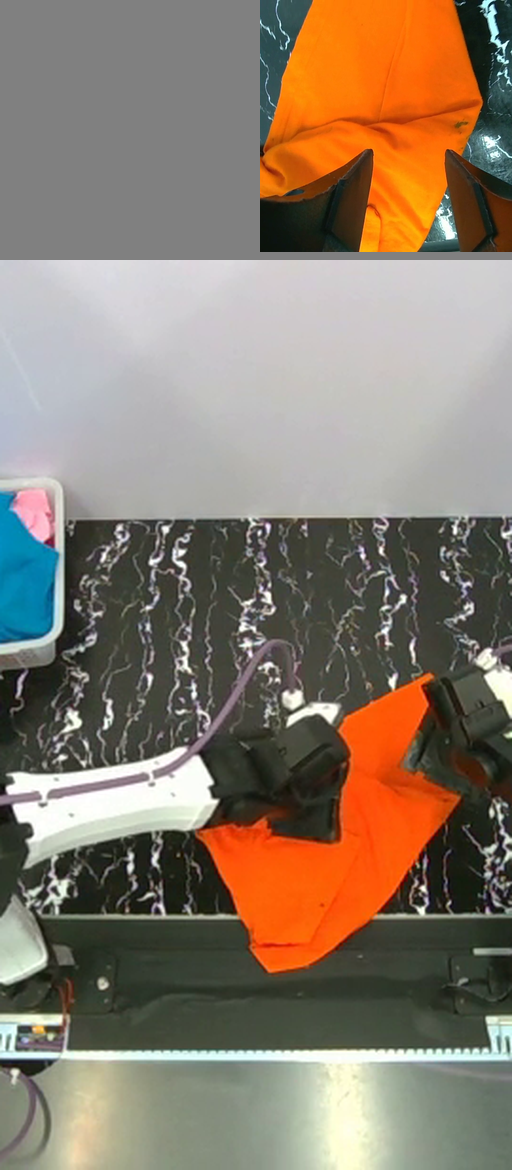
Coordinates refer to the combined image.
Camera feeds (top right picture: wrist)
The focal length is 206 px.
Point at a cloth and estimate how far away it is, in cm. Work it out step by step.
Pixel: (377, 79)
Edge pixels: (285, 69), (462, 151)
Apparent span = sqrt((462 - 285)^2 + (151 - 69)^2) = 195 px
Actual span ≈ 21.4 cm
Distance = focal length * actual span / apparent span = 206 * 21.4 / 195 = 22.6 cm
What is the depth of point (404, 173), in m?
0.219
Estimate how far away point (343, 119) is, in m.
0.235
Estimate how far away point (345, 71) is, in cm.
21.6
